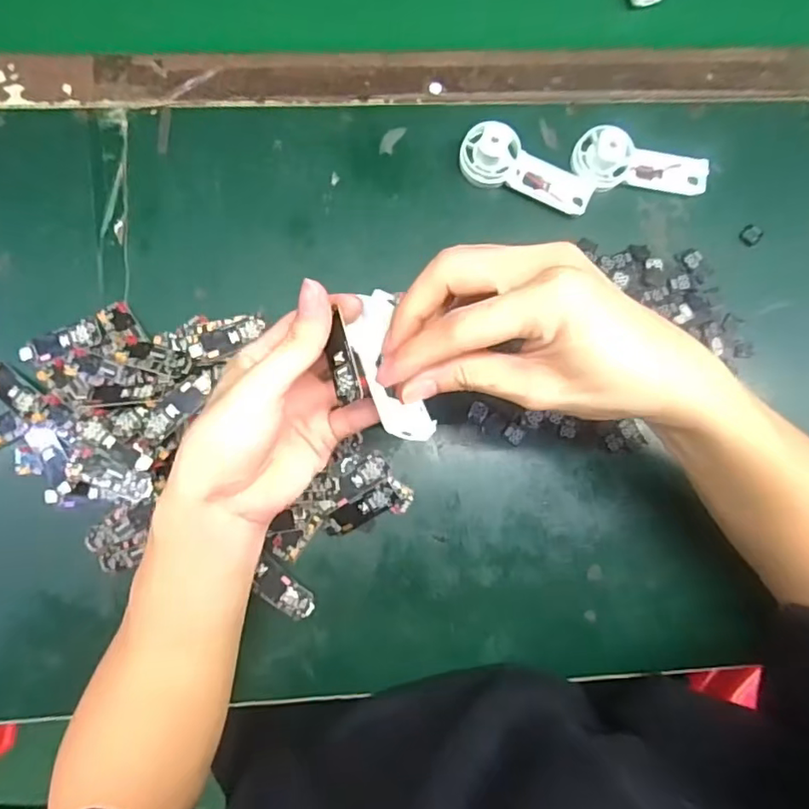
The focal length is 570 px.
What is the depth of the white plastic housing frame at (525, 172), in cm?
38.9
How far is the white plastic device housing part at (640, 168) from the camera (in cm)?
39.2
